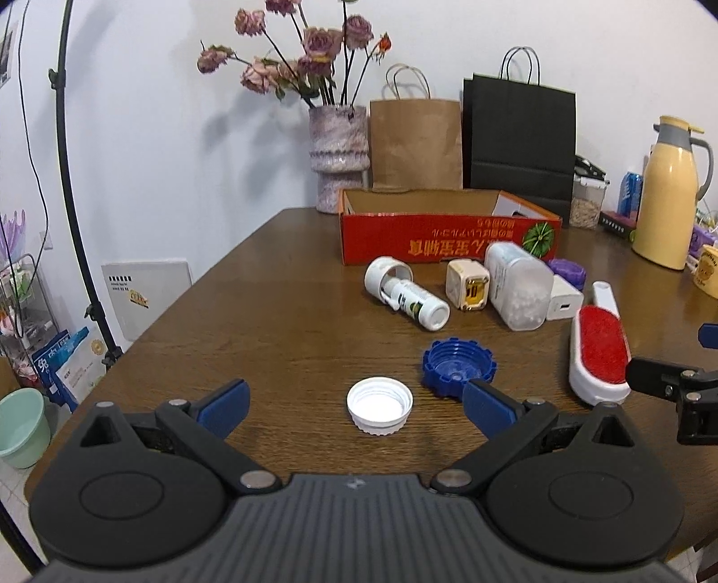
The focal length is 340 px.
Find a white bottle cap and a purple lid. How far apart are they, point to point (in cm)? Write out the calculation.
White bottle cap: at (380, 403), depth ≈ 20.4 cm
Purple lid: at (572, 272), depth ≈ 36.6 cm
Difference in the image plane ≈ 28.0 cm
Depth difference = 36.6 − 20.4 = 16.2 cm
Total distance = √(difference in the image plane² + depth difference²) = √(28.0² + 16.2²) = 32.3 cm
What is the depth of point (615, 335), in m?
0.227
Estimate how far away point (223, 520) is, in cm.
4.5
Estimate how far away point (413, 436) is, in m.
0.195
